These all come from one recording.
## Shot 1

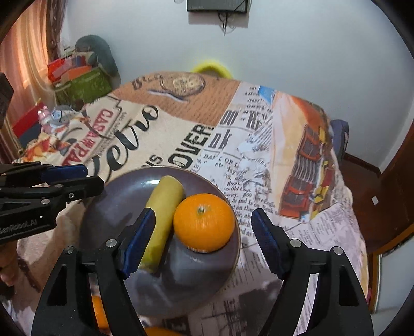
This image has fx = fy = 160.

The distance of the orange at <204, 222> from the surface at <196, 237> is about 0.7 in.
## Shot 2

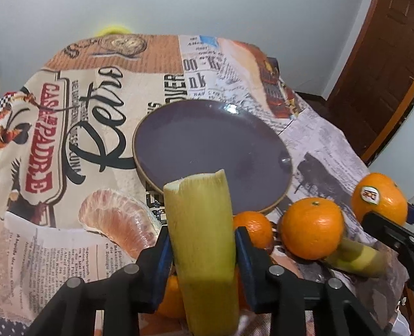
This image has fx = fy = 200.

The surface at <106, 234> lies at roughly 5.9 in from the camera.
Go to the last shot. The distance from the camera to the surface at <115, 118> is 10.5 in.
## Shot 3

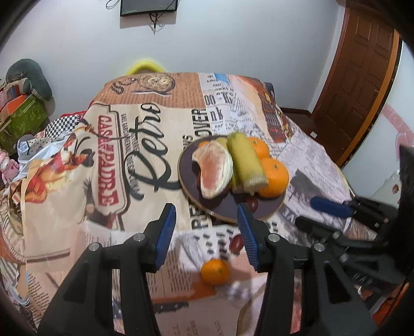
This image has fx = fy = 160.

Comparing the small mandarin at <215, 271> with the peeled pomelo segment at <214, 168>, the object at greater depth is the peeled pomelo segment.
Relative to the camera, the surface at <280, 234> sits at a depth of 8.4 in.
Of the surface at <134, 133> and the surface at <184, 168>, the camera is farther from the surface at <134, 133>.
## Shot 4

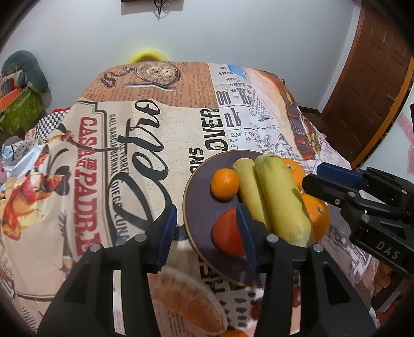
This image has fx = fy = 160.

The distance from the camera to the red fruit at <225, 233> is 5.3 in.
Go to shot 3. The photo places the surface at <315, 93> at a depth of 64.9 in.
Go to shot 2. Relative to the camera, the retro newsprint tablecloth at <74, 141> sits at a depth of 8.3 in.
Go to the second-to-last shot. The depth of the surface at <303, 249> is 2.5 in.
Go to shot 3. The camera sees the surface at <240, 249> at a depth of 7.3 in.
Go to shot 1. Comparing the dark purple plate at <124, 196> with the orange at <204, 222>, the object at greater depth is the dark purple plate.
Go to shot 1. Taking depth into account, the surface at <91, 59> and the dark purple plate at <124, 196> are 58.7 in apart.
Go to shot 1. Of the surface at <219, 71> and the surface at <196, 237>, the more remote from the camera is the surface at <219, 71>.
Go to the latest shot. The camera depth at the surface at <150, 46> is 32.2 in.
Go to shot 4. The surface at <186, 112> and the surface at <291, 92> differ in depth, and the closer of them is the surface at <186, 112>.
